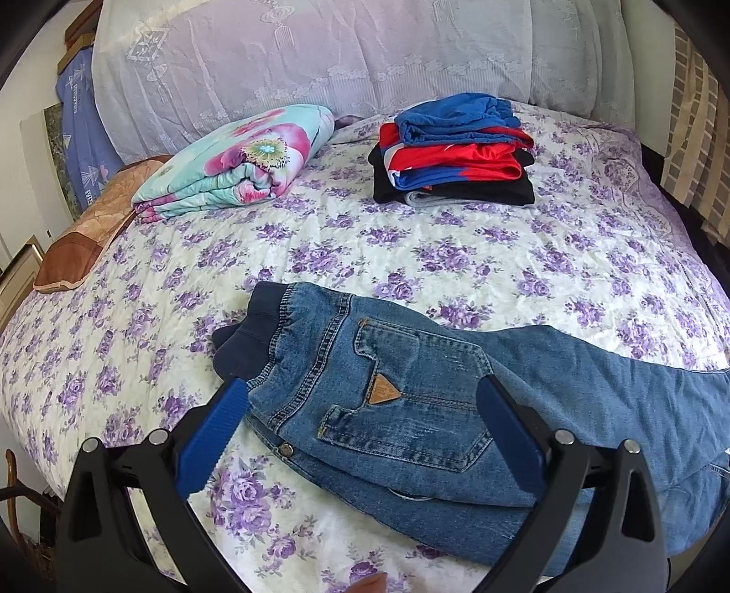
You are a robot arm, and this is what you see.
### Camera-to-spot at pixel <539, 102> range? Reply in plain English.
The camera is 542 mm from the spot at pixel <539, 102>.

### What's the camera's distance to the floral bedspread @ <365, 242>? Reply in plain English.
370 mm or so.

### Range to the dark elastic waistband? Reply in plain English.
I'd say 225 mm.

### Can you see the folded floral blanket?
Yes

### What's the camera depth reading for the spot at pixel <521, 309>? Reply in plain English.
I'd say 261 mm.

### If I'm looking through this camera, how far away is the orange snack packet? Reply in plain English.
I don't see an orange snack packet.

